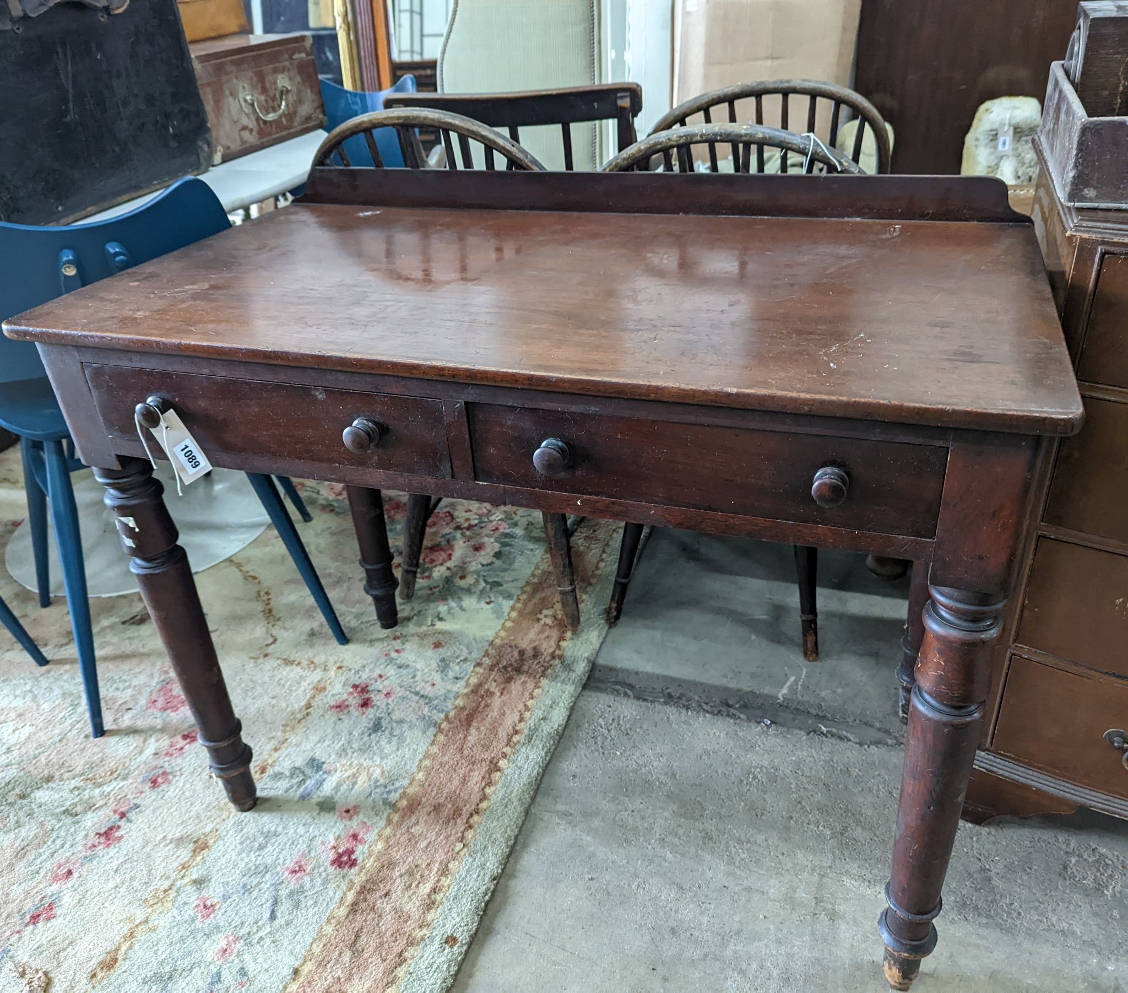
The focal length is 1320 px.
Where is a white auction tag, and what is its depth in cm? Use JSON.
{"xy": [180, 447], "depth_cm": 151.3}
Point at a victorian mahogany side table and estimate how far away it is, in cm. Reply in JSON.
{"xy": [606, 397], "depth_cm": 133.1}
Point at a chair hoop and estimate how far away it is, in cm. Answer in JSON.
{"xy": [731, 138], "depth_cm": 190.5}
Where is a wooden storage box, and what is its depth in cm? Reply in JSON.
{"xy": [257, 90], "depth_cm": 287.0}
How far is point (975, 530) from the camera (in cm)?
127.1
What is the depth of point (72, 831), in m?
1.848
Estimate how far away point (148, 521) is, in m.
1.614
